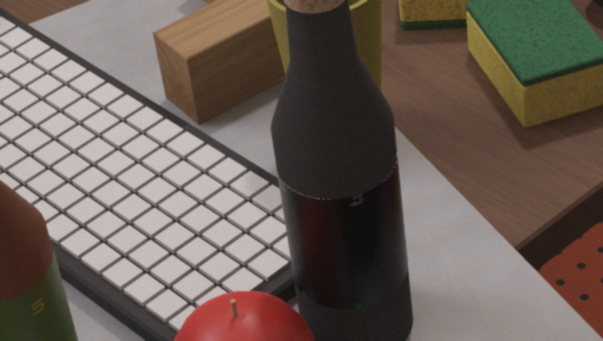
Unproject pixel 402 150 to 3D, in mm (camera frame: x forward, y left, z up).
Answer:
(1048, -60, 12)

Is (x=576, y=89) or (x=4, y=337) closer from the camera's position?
(x=4, y=337)

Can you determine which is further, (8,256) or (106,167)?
(106,167)

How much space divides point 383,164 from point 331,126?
1.49 inches

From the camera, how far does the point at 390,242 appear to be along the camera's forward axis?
880 millimetres

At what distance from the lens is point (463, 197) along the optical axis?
1.010 m

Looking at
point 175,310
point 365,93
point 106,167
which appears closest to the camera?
point 365,93

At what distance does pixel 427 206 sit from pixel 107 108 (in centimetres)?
21.3

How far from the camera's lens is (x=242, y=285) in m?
0.950

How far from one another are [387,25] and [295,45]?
1.114ft

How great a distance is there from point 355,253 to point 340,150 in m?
0.066

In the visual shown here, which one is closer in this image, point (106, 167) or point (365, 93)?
point (365, 93)

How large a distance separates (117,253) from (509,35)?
27.2 centimetres

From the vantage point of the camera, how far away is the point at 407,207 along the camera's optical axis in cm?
100.9

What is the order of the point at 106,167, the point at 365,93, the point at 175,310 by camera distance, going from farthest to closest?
the point at 106,167 → the point at 175,310 → the point at 365,93

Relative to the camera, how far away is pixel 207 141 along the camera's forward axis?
1052 mm

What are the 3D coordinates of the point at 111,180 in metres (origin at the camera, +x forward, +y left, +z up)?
(1.034, 0.111, -0.006)

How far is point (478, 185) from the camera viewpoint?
1017 mm

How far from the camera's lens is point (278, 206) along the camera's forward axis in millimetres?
997

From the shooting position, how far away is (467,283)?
3.141ft

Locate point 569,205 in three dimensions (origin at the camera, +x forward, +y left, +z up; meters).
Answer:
(0.996, -0.151, -0.020)

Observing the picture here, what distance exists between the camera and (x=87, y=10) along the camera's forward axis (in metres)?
1.195

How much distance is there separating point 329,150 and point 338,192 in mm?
25
